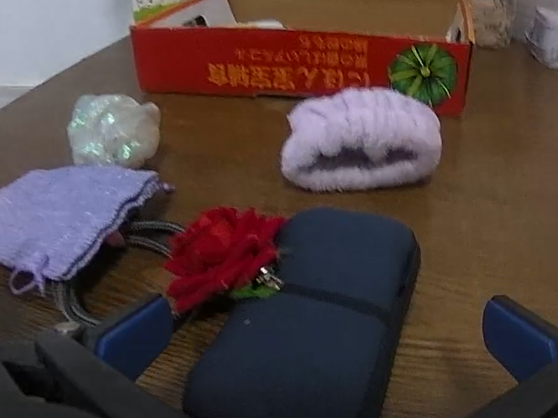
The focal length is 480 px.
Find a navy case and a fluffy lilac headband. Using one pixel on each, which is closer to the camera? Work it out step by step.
Navy case: at (312, 327), depth ~ 17.6 cm
Fluffy lilac headband: at (362, 140), depth ~ 28.0 cm
Depths: 17.6 < 28.0
Answer: navy case
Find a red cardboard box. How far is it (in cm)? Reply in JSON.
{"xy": [302, 66], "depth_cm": 41.1}
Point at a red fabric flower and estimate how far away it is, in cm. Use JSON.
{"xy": [225, 256], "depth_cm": 19.3}
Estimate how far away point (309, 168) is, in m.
0.299
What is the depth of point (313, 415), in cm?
14.4
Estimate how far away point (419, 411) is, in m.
0.178
